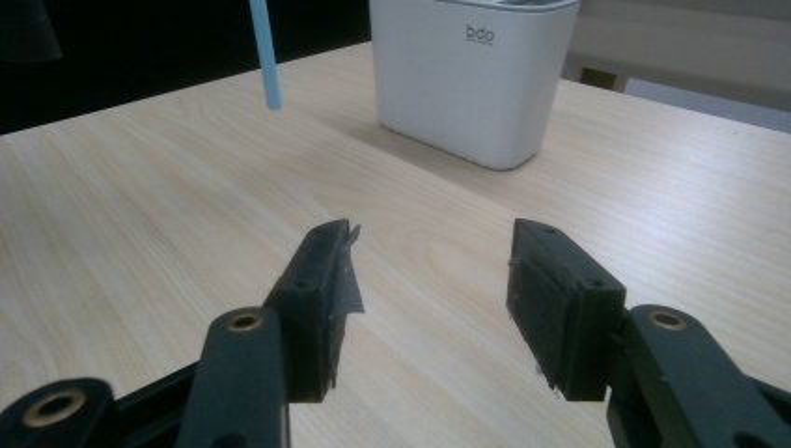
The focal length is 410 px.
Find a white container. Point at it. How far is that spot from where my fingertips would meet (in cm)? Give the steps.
Where the fingertips would meet: pixel (426, 247), depth ≈ 11.2 cm
White container: pixel (471, 55), depth ≈ 26.7 cm
Ahead = object depth - fingertip depth = 26.7 - 11.2 = 15.5 cm
Right of the fingertips ≈ 4.2 cm
Down from the fingertips ≈ -11.8 cm
Straight-line distance = sqrt(ahead^2 + right^2 + down^2) = sqrt(15.5^2 + 4.2^2 + (-11.8)^2) = 19.9 cm
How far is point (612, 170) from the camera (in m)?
0.309
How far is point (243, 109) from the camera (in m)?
0.404
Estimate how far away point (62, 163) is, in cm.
32.0
